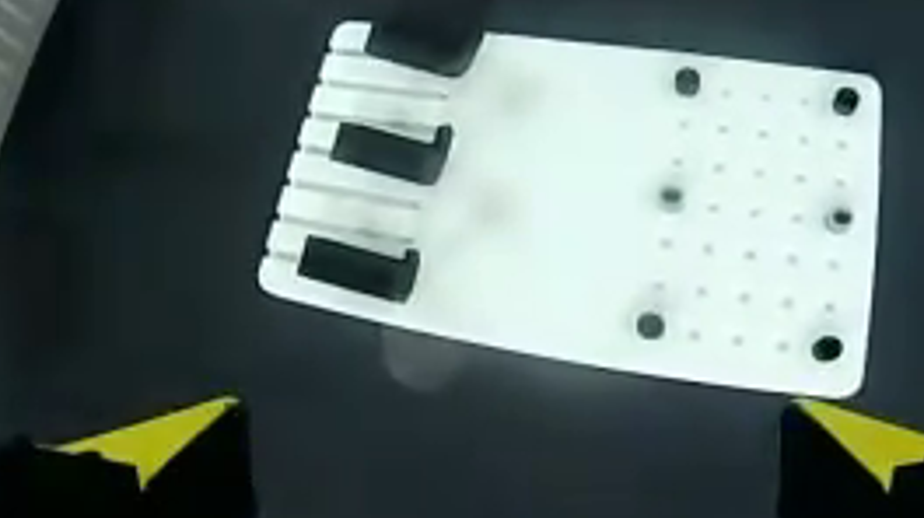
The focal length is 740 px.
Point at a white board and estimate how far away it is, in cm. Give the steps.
Pixel: (600, 204)
Opposite edges: (557, 358), (596, 45)
Apparent size = √((596 − 557)² + (358 − 45)²) = 315 px
Actual size ≈ 15.6 cm
Distance from the camera = focal length × actual size ÷ apparent size = 740 × 15.6 ÷ 315 = 36.6 cm
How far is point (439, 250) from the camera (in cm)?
35.1
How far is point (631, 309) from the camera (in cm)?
32.7
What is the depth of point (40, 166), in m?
0.421
